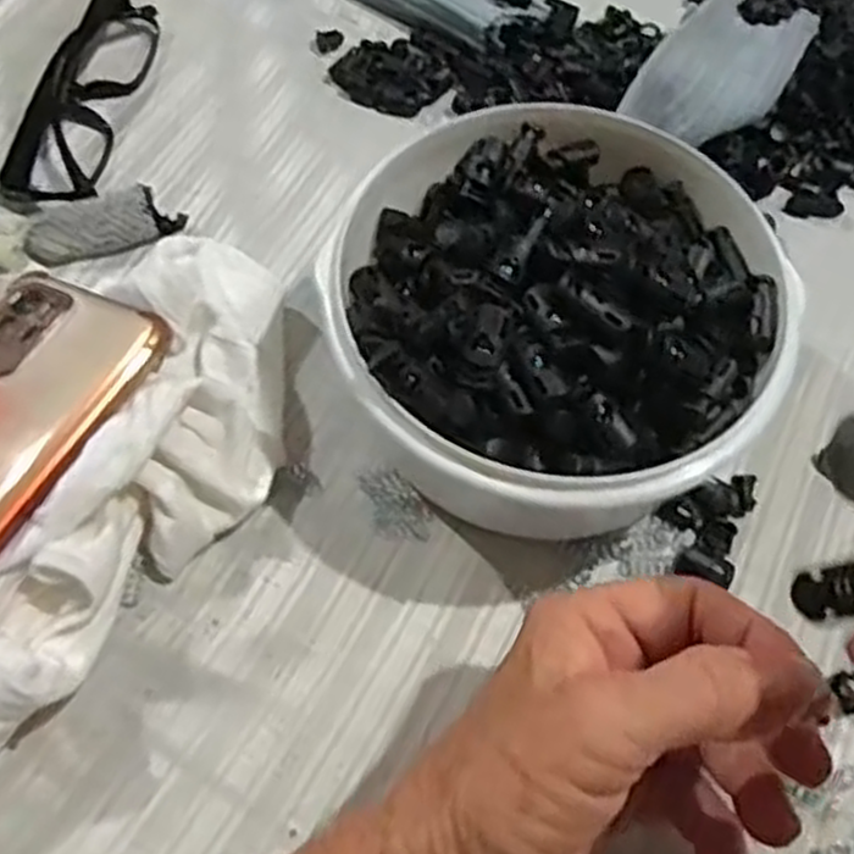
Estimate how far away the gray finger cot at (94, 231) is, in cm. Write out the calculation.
Endpoints: (24, 251), (183, 214)
Real size ≈ 7.0 cm
Size in the image = √((183 − 24)² + (251 − 214)²) = 163 px
Focal length ≈ 950 px
Depth = focal length × real size ÷ size in the image = 950 × 7.0 ÷ 163 = 40.8 cm
